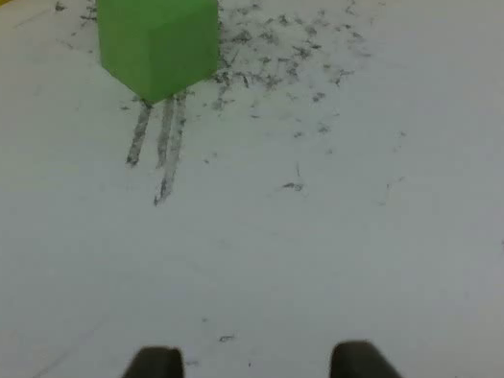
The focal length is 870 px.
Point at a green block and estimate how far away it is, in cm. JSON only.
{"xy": [156, 32], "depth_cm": 32.0}
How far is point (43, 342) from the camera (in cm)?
25.6
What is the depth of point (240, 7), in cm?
39.3
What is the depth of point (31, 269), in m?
0.28
